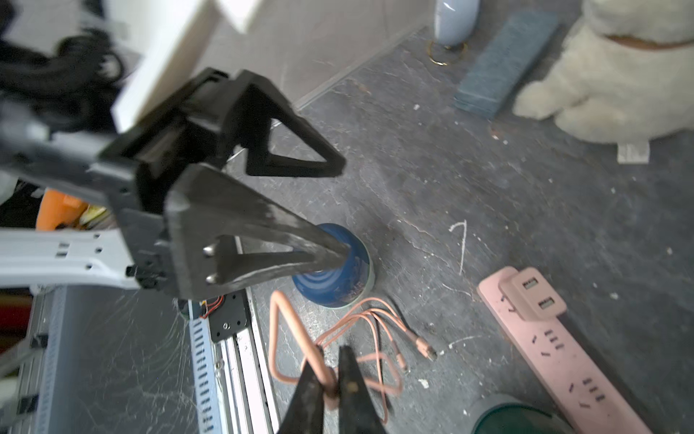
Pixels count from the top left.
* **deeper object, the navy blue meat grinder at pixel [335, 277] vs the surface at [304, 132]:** the navy blue meat grinder at pixel [335, 277]
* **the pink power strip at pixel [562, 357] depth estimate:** 23.1 cm
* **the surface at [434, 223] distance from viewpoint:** 33.6 cm
